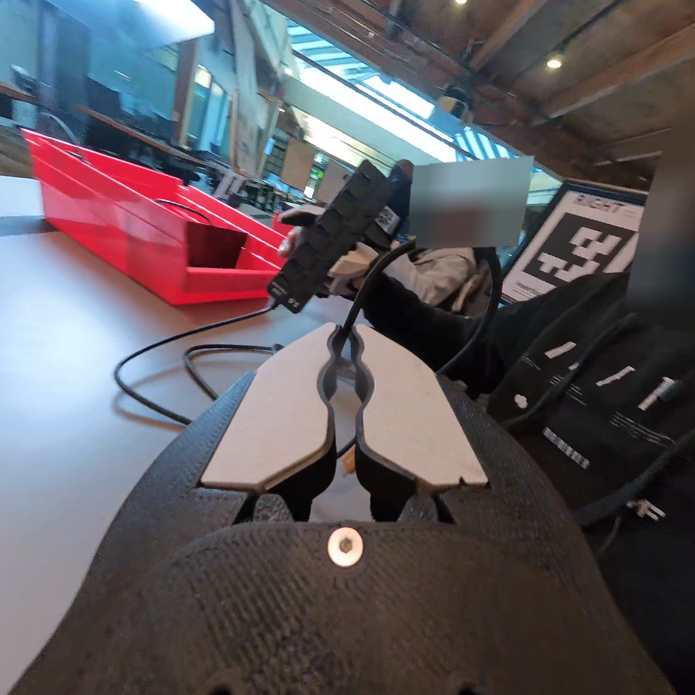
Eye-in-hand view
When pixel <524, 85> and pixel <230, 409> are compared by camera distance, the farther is pixel <524, 85>.
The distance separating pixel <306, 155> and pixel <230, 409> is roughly 2.77 m.
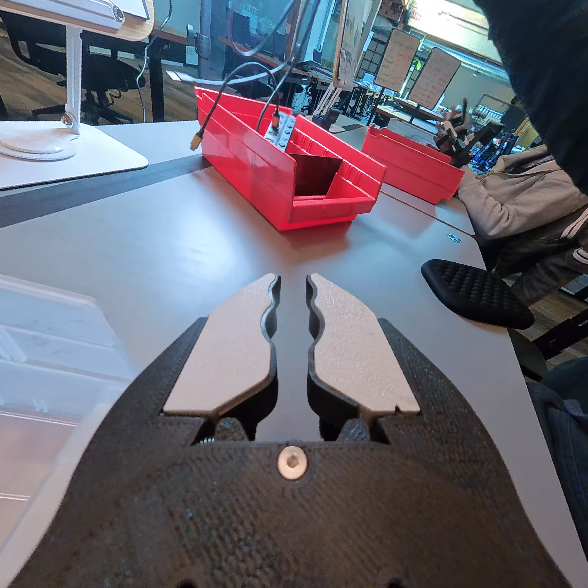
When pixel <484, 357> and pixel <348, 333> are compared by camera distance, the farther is pixel <484, 357>.
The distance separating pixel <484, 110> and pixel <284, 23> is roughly 3.82 m.
